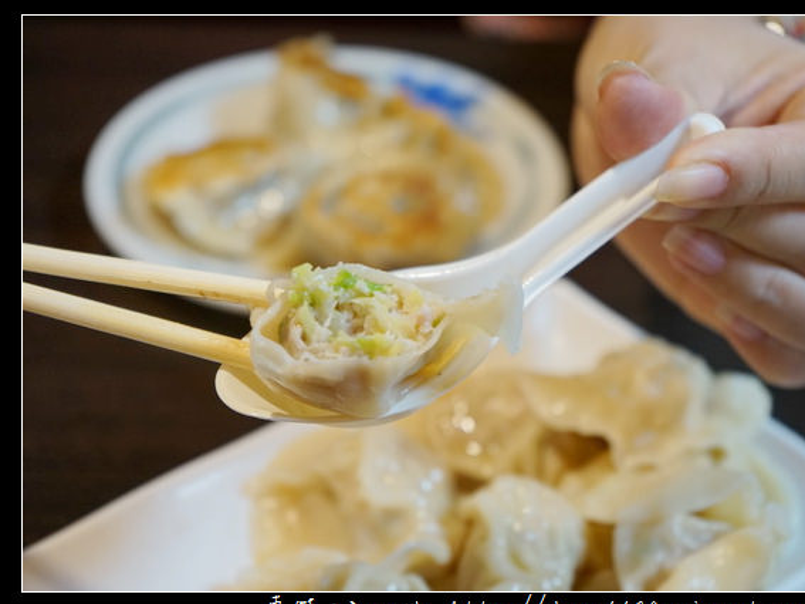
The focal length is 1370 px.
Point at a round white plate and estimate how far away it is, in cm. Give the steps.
Pixel: (246, 114)
Opposite edges: (88, 161), (548, 127)
Size in the image = sqrt((548 - 88)^2 + (161 - 127)^2) = 461 px
Actual size ≈ 18.2 cm
Depth = focal length * actual size / size in the image = 1370 * 18.2 / 461 = 54.1 cm
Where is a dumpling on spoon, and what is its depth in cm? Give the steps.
Pixel: (375, 337)
Opposite edges: (250, 343), (517, 331)
Size in the image = sqrt((517 - 250)^2 + (343 - 331)^2) = 267 px
Actual size ≈ 5.4 cm
Depth = focal length * actual size / size in the image = 1370 * 5.4 / 267 = 27.7 cm
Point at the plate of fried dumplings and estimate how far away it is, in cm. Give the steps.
Pixel: (322, 161)
Opposite edges: (84, 178), (561, 152)
Size in the image = sqrt((561 - 84)^2 + (178 - 152)^2) = 478 px
Actual size ≈ 18.3 cm
Depth = focal length * actual size / size in the image = 1370 * 18.3 / 478 = 52.4 cm
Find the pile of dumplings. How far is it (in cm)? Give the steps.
Pixel: (534, 488)
Opposite edges: (253, 518), (768, 462)
Size in the image = sqrt((768 - 253)^2 + (518 - 462)^2) = 518 px
Actual size ≈ 14.2 cm
Depth = focal length * actual size / size in the image = 1370 * 14.2 / 518 = 37.6 cm
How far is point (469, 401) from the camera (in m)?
0.402
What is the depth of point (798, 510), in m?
0.373
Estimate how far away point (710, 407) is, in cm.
38.8
